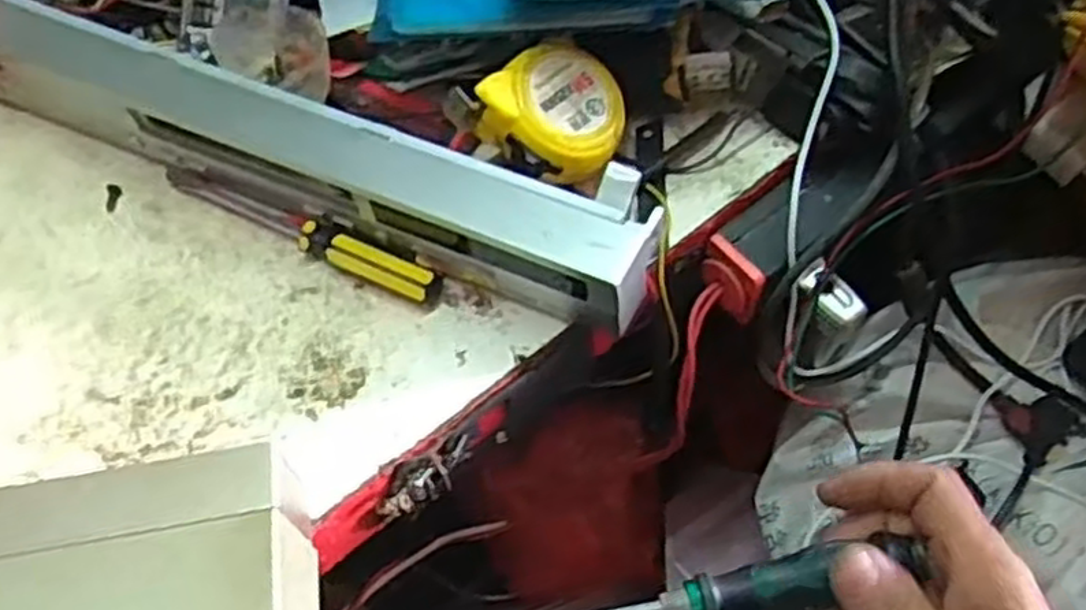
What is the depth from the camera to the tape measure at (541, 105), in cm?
47.9
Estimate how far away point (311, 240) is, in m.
0.47
